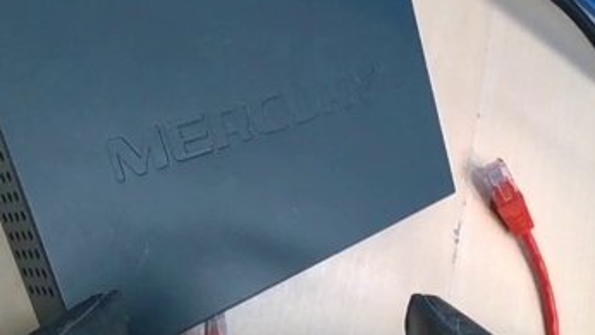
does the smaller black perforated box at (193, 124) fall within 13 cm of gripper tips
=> Yes
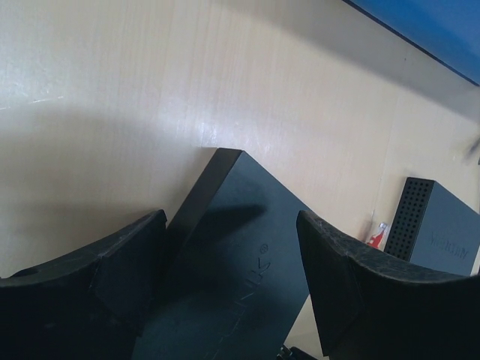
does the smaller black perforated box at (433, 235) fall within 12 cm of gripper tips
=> No
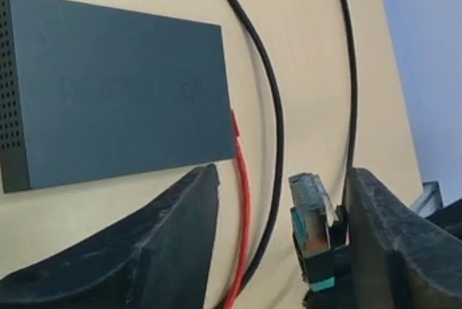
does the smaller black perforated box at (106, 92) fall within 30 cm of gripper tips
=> Yes
